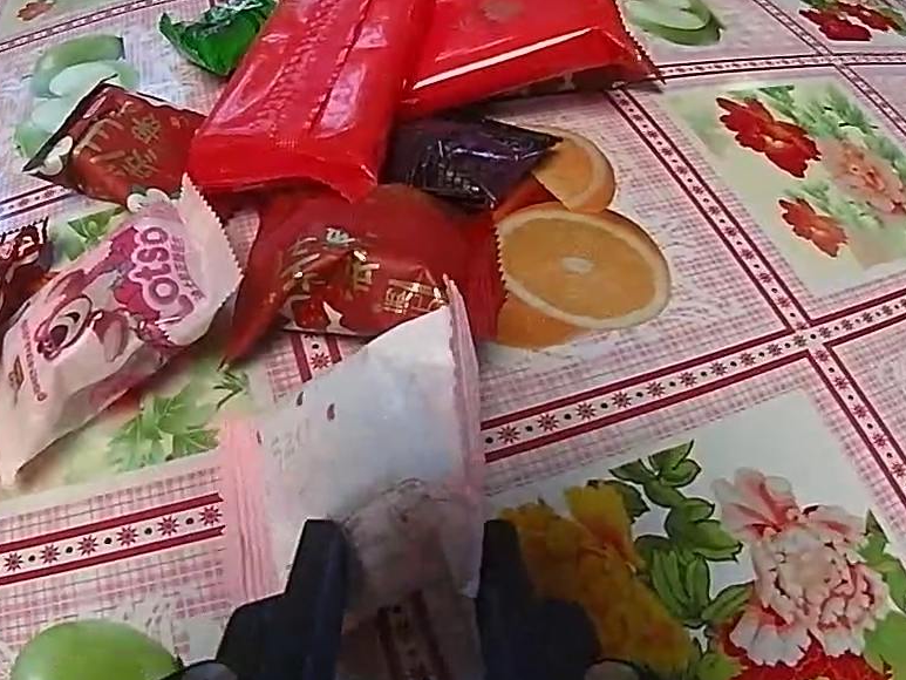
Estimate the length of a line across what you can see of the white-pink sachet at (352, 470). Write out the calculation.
Actual size ~ 4.6 cm
Opposite edges: (342, 360), (367, 617)
Size in pixels = sqrt((367 - 342)**2 + (617 - 360)**2) = 258 px
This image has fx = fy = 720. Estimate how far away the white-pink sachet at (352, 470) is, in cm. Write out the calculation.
Depth = focal length * actual size / size in pixels = 720 * 4.6 / 258 = 12.8 cm
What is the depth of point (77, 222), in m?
0.198
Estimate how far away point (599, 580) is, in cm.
13.5
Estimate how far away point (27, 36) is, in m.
0.271
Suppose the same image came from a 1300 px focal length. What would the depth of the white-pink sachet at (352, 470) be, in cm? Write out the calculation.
Depth = focal length * actual size / size in pixels = 1300 * 4.6 / 258 = 23.2 cm
